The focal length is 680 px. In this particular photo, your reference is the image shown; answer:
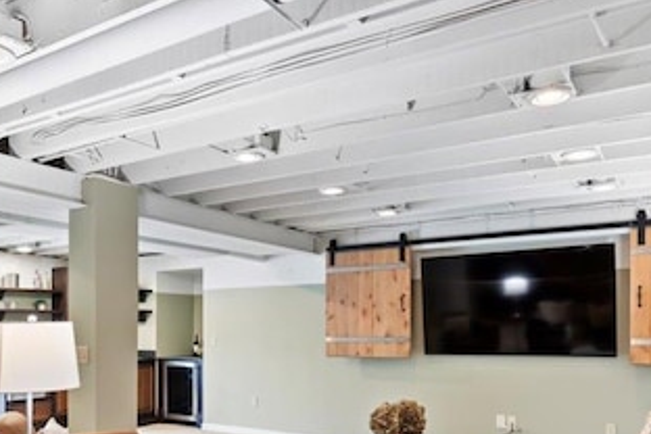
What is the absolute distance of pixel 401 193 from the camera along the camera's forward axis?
5675mm

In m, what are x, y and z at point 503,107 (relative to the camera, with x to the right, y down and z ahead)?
(0.87, -0.52, 3.53)

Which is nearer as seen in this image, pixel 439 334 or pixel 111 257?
pixel 111 257

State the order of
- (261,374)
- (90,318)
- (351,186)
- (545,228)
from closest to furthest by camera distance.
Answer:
(90,318)
(351,186)
(545,228)
(261,374)

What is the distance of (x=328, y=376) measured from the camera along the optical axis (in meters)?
7.63

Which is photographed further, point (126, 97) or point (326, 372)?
point (326, 372)

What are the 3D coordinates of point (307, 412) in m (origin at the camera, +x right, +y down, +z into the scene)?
(-0.21, 2.28, 7.72)

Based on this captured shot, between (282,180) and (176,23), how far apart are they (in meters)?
2.71

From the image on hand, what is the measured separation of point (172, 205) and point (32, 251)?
162 inches

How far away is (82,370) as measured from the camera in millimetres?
4310

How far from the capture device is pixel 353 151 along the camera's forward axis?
438cm

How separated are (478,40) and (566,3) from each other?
1.09 feet

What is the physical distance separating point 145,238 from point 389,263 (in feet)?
8.41

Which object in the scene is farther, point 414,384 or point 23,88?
point 414,384

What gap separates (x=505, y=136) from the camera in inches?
156

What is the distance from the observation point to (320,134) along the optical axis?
4.08 meters

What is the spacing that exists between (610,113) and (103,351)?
3.29 meters

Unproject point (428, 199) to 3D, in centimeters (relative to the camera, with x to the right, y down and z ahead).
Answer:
(86, -13, 593)

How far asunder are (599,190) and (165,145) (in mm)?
3432

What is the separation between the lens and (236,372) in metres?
8.30

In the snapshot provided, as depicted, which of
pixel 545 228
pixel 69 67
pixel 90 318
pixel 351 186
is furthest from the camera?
pixel 545 228

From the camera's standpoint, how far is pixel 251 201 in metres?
5.91

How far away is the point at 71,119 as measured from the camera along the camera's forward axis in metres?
3.69
